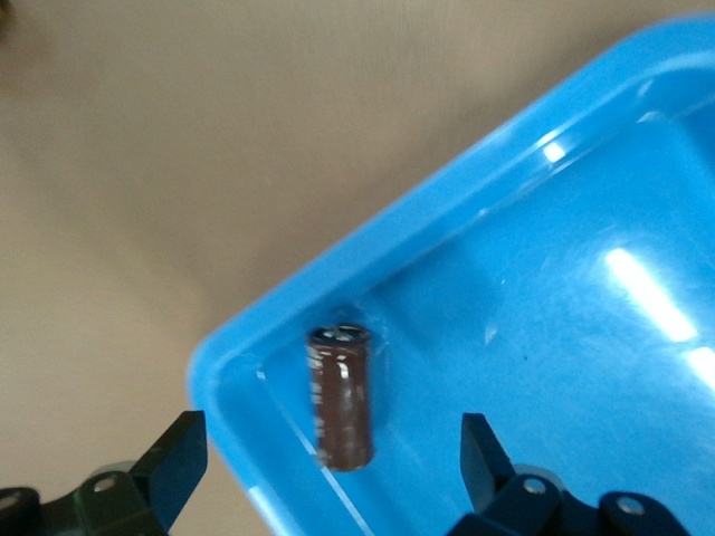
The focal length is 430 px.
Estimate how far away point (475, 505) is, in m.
0.13
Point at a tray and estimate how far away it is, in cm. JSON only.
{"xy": [536, 289], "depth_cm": 18.0}
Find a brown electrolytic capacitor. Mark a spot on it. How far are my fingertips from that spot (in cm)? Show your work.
Where the fingertips would meet: at (333, 436), depth ≈ 16.4 cm
Brown electrolytic capacitor: at (341, 396), depth ≈ 18.4 cm
Ahead = object depth - fingertip depth = 18.4 - 16.4 = 2.0 cm
Right of the fingertips ≈ 0.2 cm
Down from the fingertips ≈ -1.0 cm
Total distance = √(ahead² + right² + down²) = √(2.0² + 0.2² + (-1.0)²) = 2.2 cm
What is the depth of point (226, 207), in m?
0.22
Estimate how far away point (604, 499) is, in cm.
9.8
